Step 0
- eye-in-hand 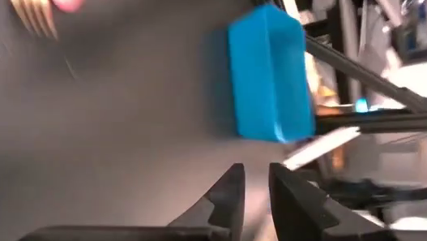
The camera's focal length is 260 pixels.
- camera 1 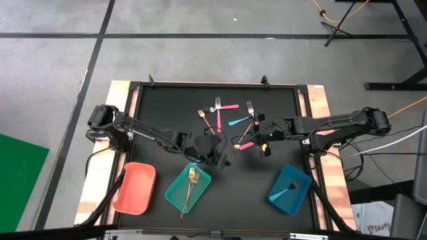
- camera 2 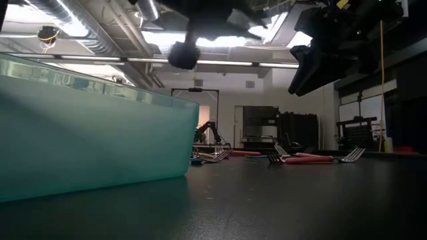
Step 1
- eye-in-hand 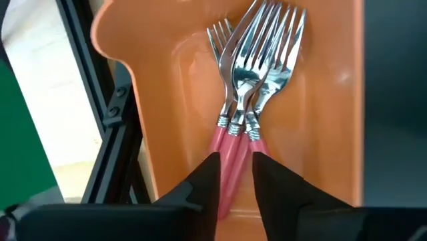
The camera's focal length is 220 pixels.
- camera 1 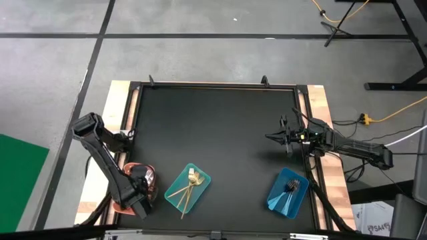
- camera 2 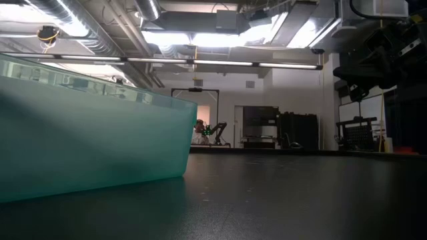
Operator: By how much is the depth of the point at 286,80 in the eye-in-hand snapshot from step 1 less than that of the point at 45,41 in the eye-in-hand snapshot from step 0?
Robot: 4.0 cm
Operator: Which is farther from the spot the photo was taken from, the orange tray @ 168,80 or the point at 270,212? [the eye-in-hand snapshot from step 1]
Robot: the orange tray @ 168,80
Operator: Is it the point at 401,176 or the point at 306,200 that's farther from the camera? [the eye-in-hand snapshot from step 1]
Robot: the point at 401,176
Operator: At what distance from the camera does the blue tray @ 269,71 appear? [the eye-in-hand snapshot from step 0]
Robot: about 32.7 cm
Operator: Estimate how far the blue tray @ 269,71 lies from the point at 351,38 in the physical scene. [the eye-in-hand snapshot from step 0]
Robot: about 47.4 cm
